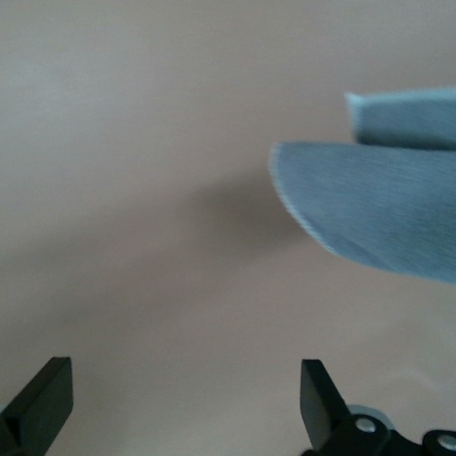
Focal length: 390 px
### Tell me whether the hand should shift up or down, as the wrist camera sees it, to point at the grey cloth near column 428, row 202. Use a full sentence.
To point right at the grey cloth near column 428, row 202, the image-frame shift for the gripper is up.

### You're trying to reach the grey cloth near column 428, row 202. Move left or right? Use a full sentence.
To line up with the grey cloth near column 428, row 202, the gripper must shift right.

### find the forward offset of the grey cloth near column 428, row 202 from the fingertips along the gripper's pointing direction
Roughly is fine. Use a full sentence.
In the gripper's forward direction, the gap from the tips to the grey cloth near column 428, row 202 measures 6cm.

